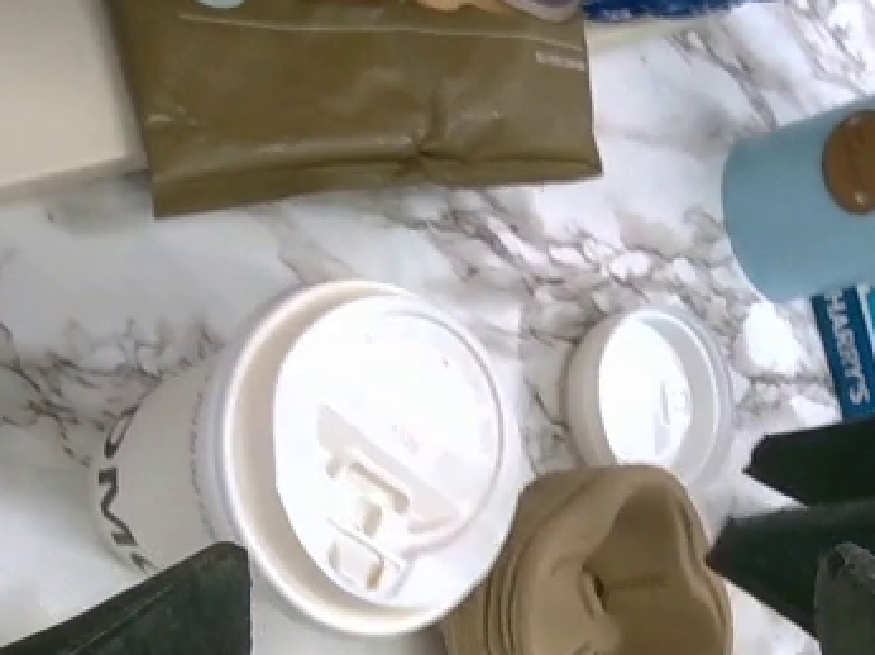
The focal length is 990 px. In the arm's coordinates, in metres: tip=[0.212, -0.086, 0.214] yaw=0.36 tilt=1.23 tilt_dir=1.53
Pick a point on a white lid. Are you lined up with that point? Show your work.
White lid: at (651, 385)
Going straight down, the gripper lands at: (38, 588)
Error right in the picture ≈ 0.258 m
Error up in the picture ≈ 0.100 m
Picture right, in the arm's axes = (cos(yaw), sin(yaw)) = (cos(0.36), sin(0.36)) = (0.936, 0.352)
Picture up, in the arm's axes = (-sin(yaw), cos(yaw)) = (-0.352, 0.936)
Move = error right · picture right + error up · picture up = 0.258 · (0.936, 0.352) + 0.100 · (-0.352, 0.936) = (0.206, 0.184) m
Goal = tip + move = (0.212, -0.086) + (0.206, 0.184) = (0.418, 0.098) m
Distance to move = √(0.206² + 0.184²) = 0.276 m
Lined up (within 0.02 m)? 0.276 ≥ 0.02, so no
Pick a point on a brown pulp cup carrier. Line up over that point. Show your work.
Brown pulp cup carrier: at (587, 651)
Going straight down, the gripper lands at: (38, 588)
Error right in the picture ≈ 0.193 m
Error up in the picture ≈ -0.021 m
Picture right, in the arm's axes = (cos(yaw), sin(yaw)) = (cos(0.36), sin(0.36)) = (0.936, 0.352)
Picture up, in the arm's axes = (-sin(yaw), cos(yaw)) = (-0.352, 0.936)
Move = error right · picture right + error up · picture up = 0.193 · (0.936, 0.352) + (-0.021) · (-0.352, 0.936) = (0.188, 0.048) m
Goal = tip + move = (0.212, -0.086) + (0.188, 0.048) = (0.400, -0.038) m
Distance to move = √(0.188² + 0.048²) = 0.194 m
Lined up before moving (within 0.02 m)? 0.194 ≥ 0.02, so no
